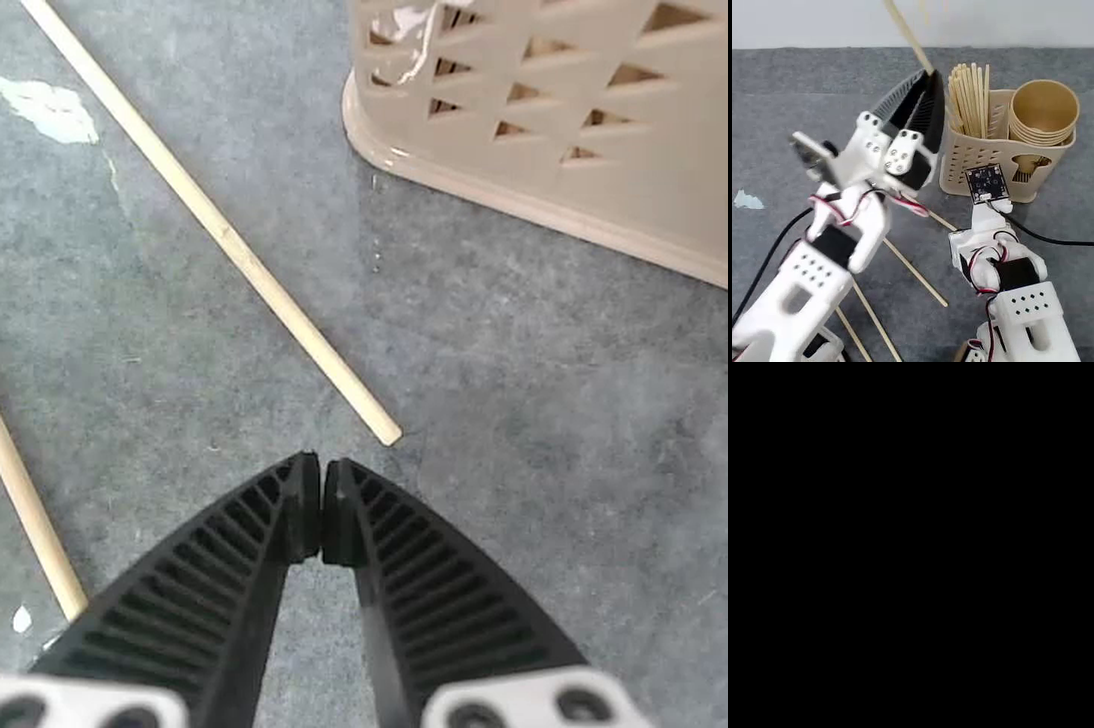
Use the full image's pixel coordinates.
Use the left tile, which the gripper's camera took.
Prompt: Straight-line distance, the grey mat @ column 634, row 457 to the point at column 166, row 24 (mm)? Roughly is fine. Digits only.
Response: 175

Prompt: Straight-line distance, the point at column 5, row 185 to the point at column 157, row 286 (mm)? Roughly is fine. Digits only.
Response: 51

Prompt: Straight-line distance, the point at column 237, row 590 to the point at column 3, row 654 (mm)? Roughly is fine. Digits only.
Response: 112

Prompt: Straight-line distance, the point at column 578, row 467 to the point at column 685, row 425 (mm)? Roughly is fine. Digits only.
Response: 30

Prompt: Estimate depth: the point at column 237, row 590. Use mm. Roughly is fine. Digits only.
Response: 96

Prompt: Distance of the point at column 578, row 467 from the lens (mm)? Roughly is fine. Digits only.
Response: 176

